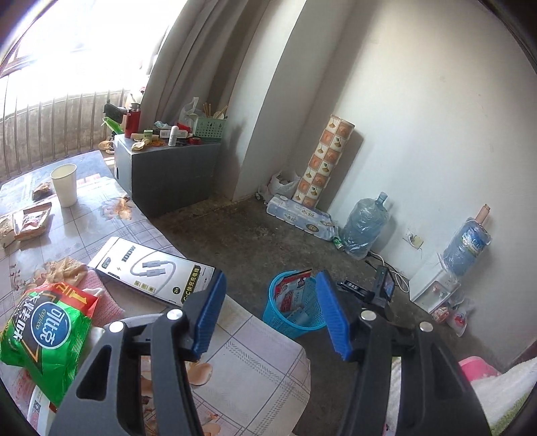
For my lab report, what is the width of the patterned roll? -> Around 0.6 feet, I'd say.
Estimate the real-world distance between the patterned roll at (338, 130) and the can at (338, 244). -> About 2.5 feet apart.
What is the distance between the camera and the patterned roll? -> The camera is 3.9 feet from the patterned roll.
